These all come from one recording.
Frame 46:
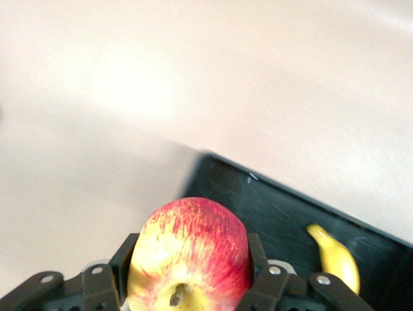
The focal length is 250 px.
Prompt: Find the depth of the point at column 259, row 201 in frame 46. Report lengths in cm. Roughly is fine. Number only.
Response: 35

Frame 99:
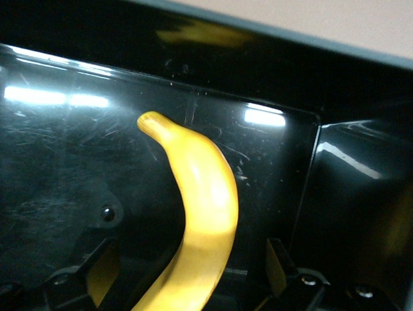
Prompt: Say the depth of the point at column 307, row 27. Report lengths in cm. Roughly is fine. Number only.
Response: 19

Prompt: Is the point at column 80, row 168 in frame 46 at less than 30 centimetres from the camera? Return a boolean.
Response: False

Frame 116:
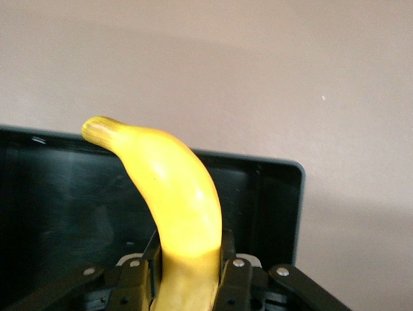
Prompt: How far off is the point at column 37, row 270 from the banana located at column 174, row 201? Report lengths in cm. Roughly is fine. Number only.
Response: 26

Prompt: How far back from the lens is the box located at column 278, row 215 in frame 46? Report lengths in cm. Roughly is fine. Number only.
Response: 35

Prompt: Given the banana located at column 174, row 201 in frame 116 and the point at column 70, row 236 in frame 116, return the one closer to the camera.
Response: banana located at column 174, row 201 in frame 116

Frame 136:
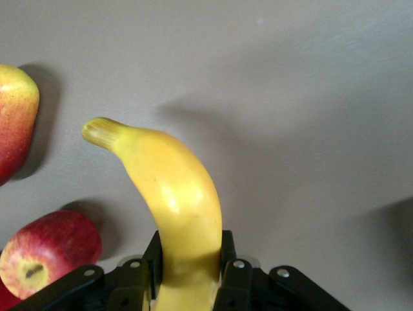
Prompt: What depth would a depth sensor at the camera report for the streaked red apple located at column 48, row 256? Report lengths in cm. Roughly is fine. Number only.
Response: 19

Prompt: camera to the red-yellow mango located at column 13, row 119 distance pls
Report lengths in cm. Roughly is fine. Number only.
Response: 20

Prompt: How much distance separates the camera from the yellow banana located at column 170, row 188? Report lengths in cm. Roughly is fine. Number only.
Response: 13

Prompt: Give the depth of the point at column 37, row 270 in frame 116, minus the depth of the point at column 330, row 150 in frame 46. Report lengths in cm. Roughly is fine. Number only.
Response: -5

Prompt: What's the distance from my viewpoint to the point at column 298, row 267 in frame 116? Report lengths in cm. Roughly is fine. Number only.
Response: 32

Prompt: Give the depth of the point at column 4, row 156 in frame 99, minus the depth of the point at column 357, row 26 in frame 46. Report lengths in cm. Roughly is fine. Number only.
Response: -14

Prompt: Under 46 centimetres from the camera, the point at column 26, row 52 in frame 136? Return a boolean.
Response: True

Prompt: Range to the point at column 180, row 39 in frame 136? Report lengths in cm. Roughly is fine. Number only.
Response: 21

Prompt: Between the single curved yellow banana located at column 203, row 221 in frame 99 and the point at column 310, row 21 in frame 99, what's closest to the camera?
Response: single curved yellow banana located at column 203, row 221 in frame 99

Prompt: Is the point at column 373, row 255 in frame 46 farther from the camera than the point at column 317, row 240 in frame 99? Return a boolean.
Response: True

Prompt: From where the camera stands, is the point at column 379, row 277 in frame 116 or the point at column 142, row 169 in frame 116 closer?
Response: point at column 142, row 169 in frame 116

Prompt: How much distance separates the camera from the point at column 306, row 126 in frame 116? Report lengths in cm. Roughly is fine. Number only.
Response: 33

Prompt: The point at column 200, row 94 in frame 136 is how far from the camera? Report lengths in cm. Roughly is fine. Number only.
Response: 22

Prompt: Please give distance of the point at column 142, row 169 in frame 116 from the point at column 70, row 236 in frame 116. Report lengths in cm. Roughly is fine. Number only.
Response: 22

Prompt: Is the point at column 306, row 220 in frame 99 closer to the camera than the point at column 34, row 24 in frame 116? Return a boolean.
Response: True

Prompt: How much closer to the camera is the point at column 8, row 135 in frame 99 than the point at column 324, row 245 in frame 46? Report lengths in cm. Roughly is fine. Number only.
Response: 14

